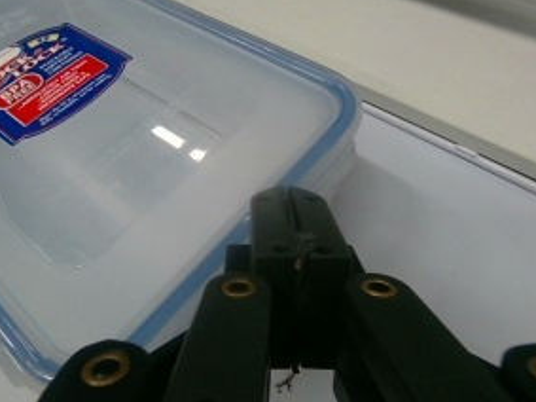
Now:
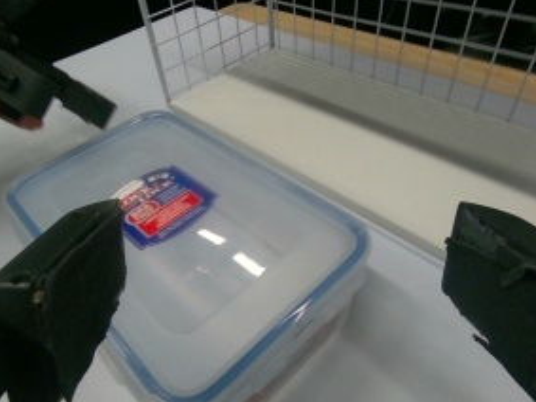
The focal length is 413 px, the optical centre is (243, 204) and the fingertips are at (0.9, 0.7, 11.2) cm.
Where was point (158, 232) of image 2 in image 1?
[39, 116]
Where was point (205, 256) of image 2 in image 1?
[111, 146]
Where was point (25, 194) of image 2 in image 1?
out of view
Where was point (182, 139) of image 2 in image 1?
out of view
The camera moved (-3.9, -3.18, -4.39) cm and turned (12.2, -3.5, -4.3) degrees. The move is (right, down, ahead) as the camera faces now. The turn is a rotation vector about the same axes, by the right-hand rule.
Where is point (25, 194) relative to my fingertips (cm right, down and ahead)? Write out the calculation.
Match in image 1: out of view, so can't triangulate
Depth ≈ 24.2 cm
Right of the camera = (x - centre x) * depth / focal length = (25 - 243) * 24.2 / 413 = -12.8 cm
Down from the camera = (y - centre y) * depth / focal length = (194 - 204) * 24.2 / 413 = -0.6 cm
Offset = (right, down, depth) - fingertips = (-12.8, -0.6, 24.2) - (0.9, 0.7, 11.2) = (-13.7, -1.3, 13.0) cm
Between the fingers? no
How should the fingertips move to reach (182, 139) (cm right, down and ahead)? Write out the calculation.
Match in image 1: out of view, so can't triangulate
Depth ≈ 26.7 cm
Right of the camera = (x - centre x) * depth / focal length = (182 - 243) * 26.7 / 413 = -3.9 cm
Down from the camera = (y - centre y) * depth / focal length = (139 - 204) * 26.7 / 413 = -4.2 cm
Offset = (right, down, depth) - fingertips = (-3.9, -4.2, 26.7) - (0.9, 0.7, 11.2) = (-4.8, -4.9, 15.5) cm
Between the fingers? no
